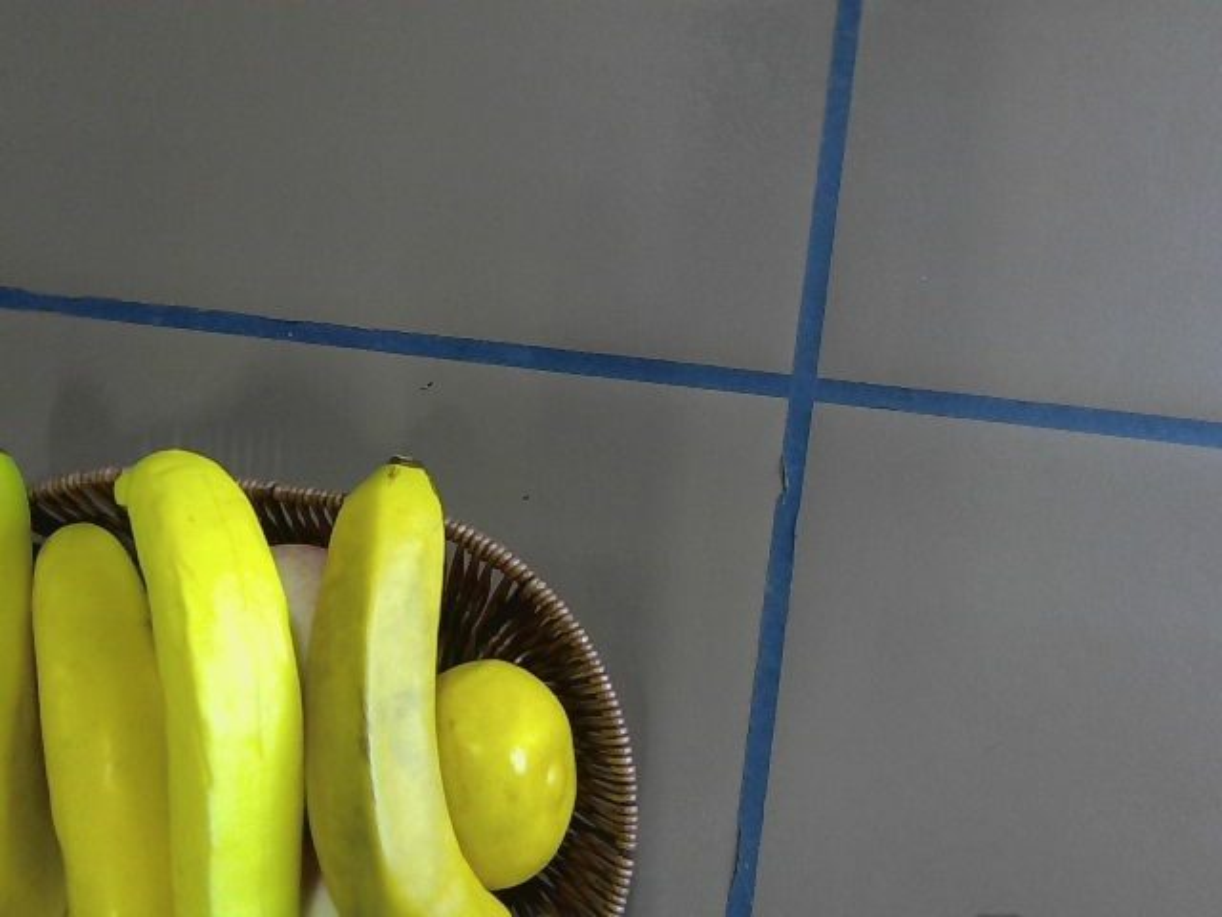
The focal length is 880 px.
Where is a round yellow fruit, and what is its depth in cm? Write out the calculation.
Position in the image: (506, 765)
Opposite edges: (493, 659), (524, 882)
Size in the image = sqrt((524 - 493)^2 + (882 - 659)^2) = 225 px
Actual size ≈ 7.7 cm
Distance = focal length * actual size / size in the image = 880 * 7.7 / 225 = 30.1 cm
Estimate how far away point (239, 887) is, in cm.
25.7
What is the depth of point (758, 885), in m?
0.359
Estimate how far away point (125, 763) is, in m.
0.288
